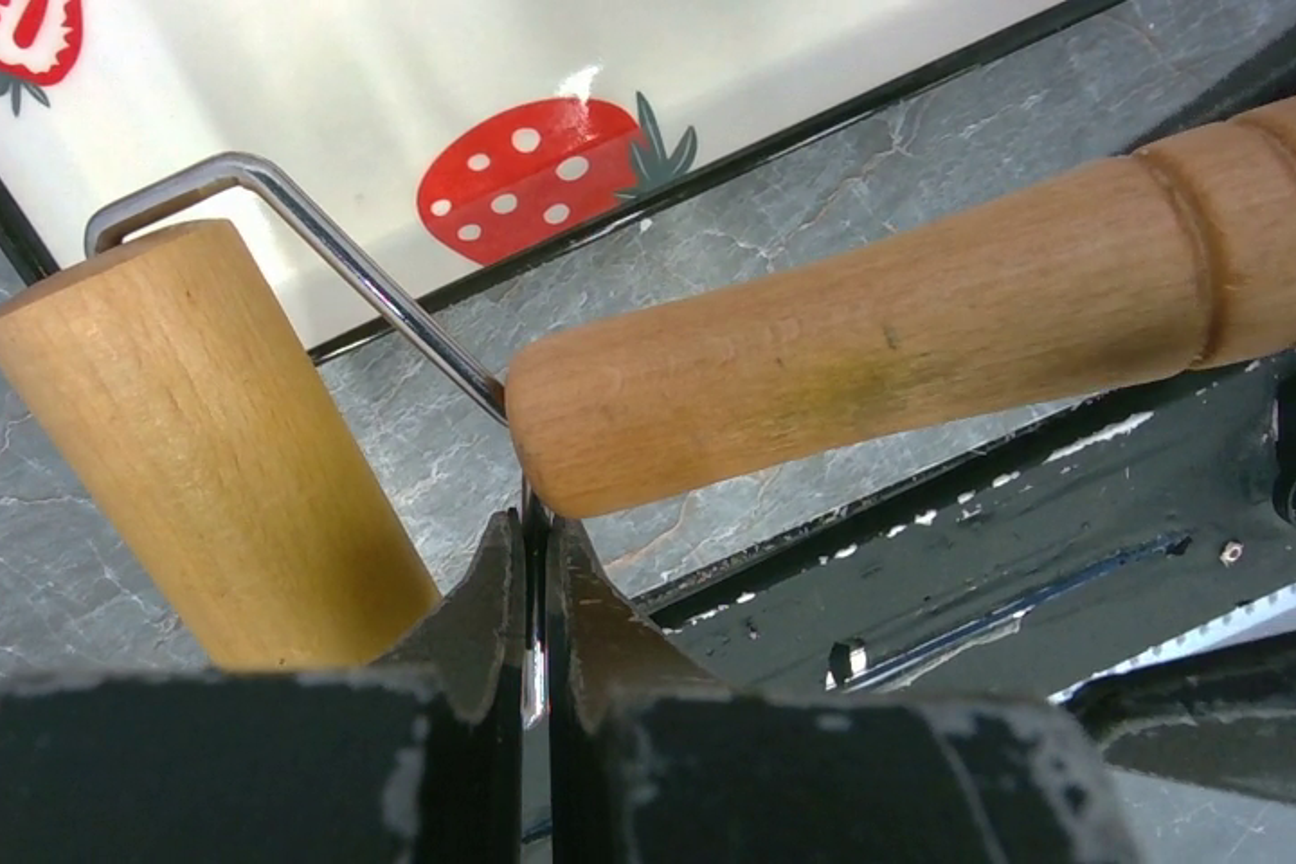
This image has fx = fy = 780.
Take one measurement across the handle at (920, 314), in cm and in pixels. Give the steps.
Real size ≈ 2.5 cm
Edge pixels: (896, 236), (954, 418)
Size in pixels = sqrt((954 - 896)^2 + (418 - 236)^2) = 191 px
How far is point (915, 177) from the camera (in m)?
0.25
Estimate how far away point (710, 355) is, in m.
0.10
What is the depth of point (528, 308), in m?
0.24
